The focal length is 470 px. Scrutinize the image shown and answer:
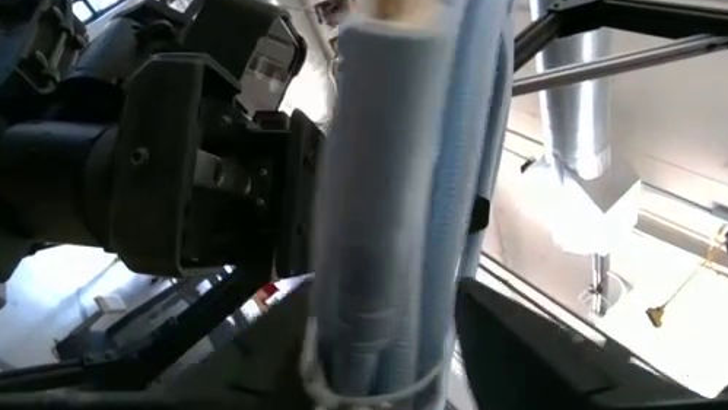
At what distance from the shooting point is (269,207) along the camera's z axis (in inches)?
6.96

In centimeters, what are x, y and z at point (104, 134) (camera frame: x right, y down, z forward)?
(-10.7, -2.9, 18.9)

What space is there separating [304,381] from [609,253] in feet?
10.700

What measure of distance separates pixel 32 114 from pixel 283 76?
0.403ft

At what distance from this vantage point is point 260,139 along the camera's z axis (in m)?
0.171

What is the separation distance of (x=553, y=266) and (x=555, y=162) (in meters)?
1.281

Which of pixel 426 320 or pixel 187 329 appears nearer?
pixel 426 320

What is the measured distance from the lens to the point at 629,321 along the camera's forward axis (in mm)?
2812

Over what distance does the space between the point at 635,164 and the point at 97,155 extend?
292.0 centimetres

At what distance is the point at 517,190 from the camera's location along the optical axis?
3363 millimetres

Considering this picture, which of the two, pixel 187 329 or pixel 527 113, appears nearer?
pixel 187 329

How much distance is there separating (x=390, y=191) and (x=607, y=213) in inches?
106.59

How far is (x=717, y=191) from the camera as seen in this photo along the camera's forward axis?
235.8cm

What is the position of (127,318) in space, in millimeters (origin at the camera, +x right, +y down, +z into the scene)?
(-1237, 595, 2396)

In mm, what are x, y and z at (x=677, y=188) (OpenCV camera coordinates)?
(1630, -83, 2521)

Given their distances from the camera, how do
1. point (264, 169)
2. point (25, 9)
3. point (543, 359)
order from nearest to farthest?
1. point (543, 359)
2. point (264, 169)
3. point (25, 9)

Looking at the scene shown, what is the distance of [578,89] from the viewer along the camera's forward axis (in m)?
2.164

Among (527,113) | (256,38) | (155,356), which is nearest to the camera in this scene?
(256,38)

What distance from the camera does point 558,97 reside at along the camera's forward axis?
7.358ft

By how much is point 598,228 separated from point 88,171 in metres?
2.744

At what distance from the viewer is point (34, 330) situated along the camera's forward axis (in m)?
2.015

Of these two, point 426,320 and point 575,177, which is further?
point 575,177

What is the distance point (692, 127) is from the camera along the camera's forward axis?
88.00 inches
